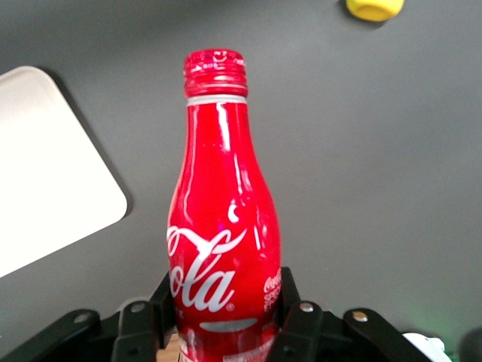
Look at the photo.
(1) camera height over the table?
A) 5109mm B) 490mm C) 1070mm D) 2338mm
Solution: B)
